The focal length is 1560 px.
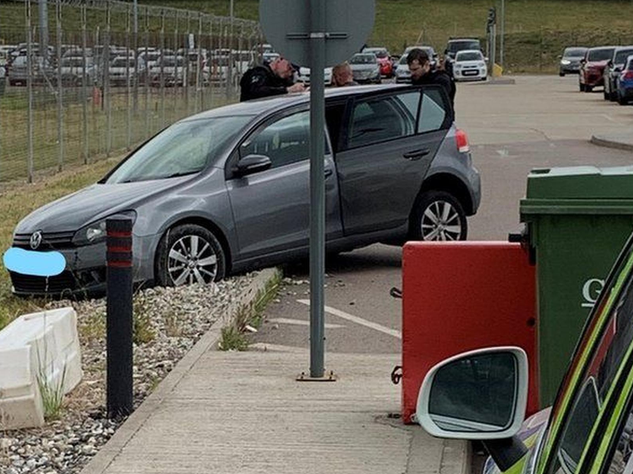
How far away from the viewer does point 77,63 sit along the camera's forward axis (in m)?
25.4

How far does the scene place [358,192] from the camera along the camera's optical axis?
43.3 ft

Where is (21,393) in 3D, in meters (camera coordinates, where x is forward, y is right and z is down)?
(7.56, -1.44, 0.76)

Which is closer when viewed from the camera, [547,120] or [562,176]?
[562,176]

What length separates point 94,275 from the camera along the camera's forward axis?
12.0 m

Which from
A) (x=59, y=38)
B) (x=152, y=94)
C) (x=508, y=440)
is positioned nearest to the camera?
(x=508, y=440)

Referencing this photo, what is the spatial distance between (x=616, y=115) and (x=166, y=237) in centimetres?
3173

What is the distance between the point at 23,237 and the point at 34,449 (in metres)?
4.97

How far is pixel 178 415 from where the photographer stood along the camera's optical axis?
7.82m

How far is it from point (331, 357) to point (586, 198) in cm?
334

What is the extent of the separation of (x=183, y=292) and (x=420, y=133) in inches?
121

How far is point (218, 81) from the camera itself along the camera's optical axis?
130ft

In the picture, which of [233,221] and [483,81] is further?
[483,81]

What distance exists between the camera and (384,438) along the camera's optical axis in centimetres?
740

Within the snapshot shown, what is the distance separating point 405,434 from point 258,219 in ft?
17.6

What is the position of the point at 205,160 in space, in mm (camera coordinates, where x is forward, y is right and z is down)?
(12796, -907, -630)

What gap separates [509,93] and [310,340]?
172 feet

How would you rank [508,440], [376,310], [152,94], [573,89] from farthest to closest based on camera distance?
[573,89], [152,94], [376,310], [508,440]

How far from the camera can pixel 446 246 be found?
24.2 feet

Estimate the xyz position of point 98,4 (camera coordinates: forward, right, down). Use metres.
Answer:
(25.96, -3.64, -3.89)

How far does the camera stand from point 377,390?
8.51m

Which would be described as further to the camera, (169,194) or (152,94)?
(152,94)

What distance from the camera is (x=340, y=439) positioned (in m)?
7.39
